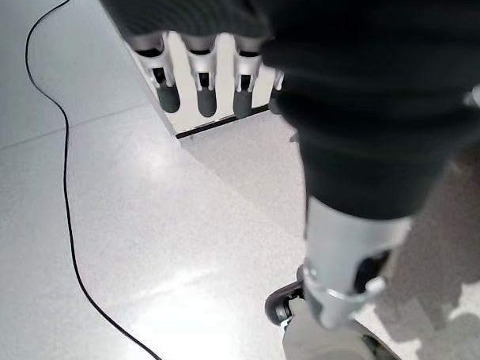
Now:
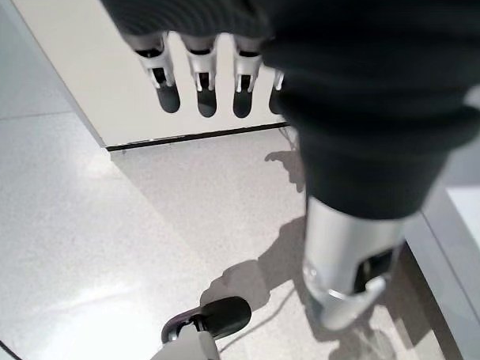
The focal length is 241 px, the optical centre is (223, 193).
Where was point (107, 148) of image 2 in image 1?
[177, 135]
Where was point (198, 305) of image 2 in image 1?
[295, 278]
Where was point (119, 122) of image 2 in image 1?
[189, 105]
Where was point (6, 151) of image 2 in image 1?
[88, 153]
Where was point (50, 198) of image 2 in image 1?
[135, 190]
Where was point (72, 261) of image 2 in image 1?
[166, 246]
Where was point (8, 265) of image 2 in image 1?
[111, 255]
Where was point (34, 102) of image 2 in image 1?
[102, 104]
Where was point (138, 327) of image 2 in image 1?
[240, 304]
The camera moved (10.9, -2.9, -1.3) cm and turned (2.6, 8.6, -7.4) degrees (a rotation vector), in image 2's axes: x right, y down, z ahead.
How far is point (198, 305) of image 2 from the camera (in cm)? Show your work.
In image 1: (295, 278)
Lens distortion: small
Corrected for the turn = (295, 278) rotated by (-2.6, -8.6, 7.4) degrees = (246, 294)
Shift in x = 246 − 198 = 48 px
Pixels from centre = 246 − 223 = 23 px
Depth = (focal length × move right − pixels from centre × move ahead) ÷ shift = (241 × 10.9 − 23 × (-1.3)) ÷ 48 = (2626.9 − (-29.9)) ÷ 48 = 2656.8 ÷ 48 = 55.4 cm
